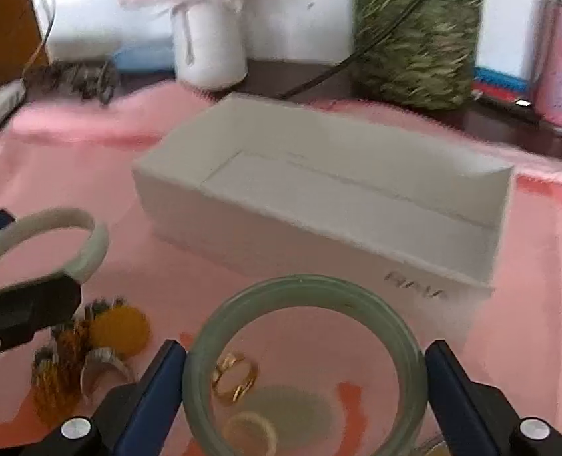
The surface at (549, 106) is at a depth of 308 mm.
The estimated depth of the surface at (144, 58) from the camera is 458 mm.
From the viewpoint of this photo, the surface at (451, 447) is 81 mm away.
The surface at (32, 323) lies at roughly 112 mm from the camera.
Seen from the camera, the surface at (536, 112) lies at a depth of 323 mm.
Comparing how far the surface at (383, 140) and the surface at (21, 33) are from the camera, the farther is the surface at (21, 33).
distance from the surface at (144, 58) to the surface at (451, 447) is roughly 505 mm
